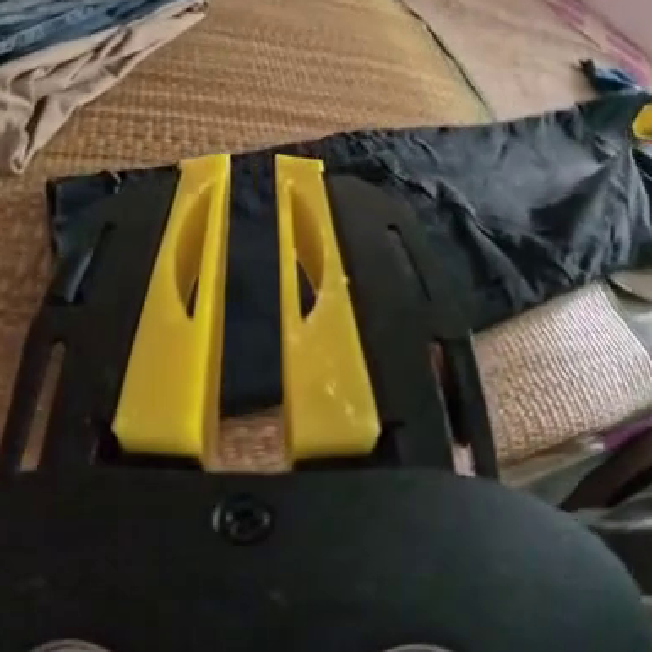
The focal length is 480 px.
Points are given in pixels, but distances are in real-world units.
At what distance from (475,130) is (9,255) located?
2.333ft

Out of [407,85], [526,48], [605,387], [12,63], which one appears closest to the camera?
[12,63]

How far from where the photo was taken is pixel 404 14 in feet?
3.15

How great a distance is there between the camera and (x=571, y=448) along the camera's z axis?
0.49 m

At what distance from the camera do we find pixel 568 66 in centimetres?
126.2

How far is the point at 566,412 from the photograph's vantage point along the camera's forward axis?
496mm

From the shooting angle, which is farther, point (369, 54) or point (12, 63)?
point (369, 54)

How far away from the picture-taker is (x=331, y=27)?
782mm

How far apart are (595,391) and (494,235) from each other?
22.7cm

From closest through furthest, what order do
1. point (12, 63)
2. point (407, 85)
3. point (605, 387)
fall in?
point (12, 63), point (605, 387), point (407, 85)

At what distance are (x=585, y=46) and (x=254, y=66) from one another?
164.3 cm

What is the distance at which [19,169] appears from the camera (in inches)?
15.17

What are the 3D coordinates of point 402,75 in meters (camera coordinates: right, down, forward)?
(0.150, -0.435, 0.770)

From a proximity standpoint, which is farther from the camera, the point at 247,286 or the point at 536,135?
the point at 536,135

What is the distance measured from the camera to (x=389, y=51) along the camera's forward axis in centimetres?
80.5

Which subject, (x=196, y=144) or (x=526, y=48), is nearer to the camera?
(x=196, y=144)

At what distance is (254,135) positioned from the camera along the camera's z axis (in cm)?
54.4

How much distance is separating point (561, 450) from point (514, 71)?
94.2 centimetres

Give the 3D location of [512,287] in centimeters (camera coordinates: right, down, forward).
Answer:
(21.4, -3.4, 54.0)

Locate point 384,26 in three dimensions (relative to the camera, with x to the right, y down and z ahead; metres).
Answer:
(0.143, -0.619, 0.875)

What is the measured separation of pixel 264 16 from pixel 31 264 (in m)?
0.64

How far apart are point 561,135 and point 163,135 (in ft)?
2.59

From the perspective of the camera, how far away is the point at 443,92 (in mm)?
795
